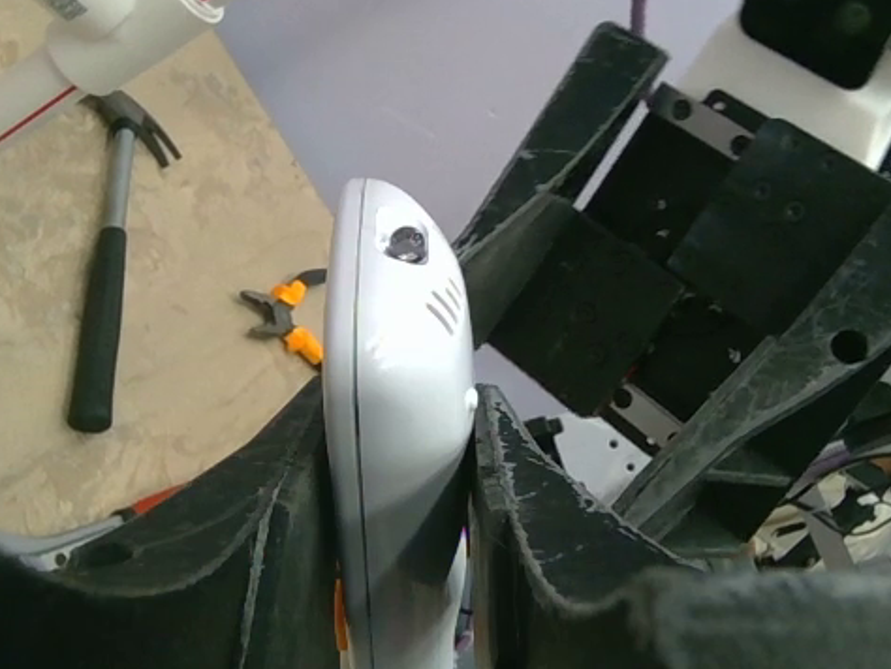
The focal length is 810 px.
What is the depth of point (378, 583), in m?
0.116
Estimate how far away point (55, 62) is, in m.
0.308
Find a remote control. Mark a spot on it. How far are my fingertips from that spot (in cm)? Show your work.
Where the fingertips would meet: pixel (408, 397), depth ≈ 14.8 cm
Remote control: pixel (395, 352), depth ≈ 9.9 cm
Forward = object depth - fingertip depth = 9.9 - 14.8 = -4.9 cm
Right of the fingertips ≈ 0.1 cm
Down from the fingertips ≈ -1.3 cm
Total distance = √(forward² + right² + down²) = √((-4.9)² + 0.1² + (-1.3)²) = 5.1 cm
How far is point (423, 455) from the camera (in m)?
0.106
